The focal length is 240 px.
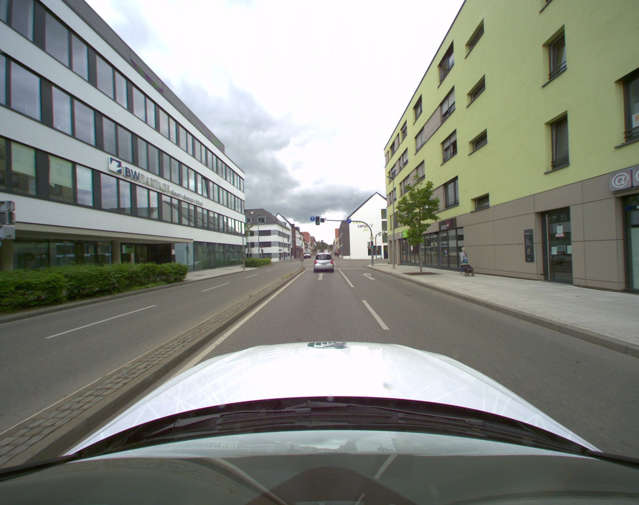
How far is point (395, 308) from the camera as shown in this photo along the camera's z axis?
6.47 m

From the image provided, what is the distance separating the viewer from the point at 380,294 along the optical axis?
28.3ft

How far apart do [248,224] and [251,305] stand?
177 feet

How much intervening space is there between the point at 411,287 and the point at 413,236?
229 inches

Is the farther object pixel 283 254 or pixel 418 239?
pixel 283 254

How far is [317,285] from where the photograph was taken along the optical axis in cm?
1110

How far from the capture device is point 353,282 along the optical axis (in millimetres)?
12032

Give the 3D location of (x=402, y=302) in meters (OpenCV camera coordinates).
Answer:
(2.38, 1.53, 7.20)

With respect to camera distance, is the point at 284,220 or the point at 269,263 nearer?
the point at 269,263

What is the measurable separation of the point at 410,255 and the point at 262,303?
69.8ft

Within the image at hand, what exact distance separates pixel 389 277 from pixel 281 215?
2580 inches

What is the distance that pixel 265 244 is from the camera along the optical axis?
58.2m

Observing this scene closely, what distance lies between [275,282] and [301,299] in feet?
13.7

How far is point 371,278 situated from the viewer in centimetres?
1426

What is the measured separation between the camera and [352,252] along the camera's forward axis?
192ft

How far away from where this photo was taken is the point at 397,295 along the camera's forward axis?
8.42 m

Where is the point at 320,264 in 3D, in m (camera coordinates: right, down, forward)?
(-0.30, 0.99, 18.46)

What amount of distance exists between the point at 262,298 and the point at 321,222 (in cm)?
2203

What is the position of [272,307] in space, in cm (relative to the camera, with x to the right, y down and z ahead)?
(-147, 158, 677)

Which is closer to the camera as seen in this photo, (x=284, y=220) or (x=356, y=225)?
(x=356, y=225)

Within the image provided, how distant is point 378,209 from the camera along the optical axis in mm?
58293

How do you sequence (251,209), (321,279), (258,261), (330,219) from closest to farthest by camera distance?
(321,279) → (330,219) → (258,261) → (251,209)

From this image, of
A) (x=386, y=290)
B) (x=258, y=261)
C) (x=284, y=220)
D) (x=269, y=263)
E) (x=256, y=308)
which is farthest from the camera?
(x=284, y=220)
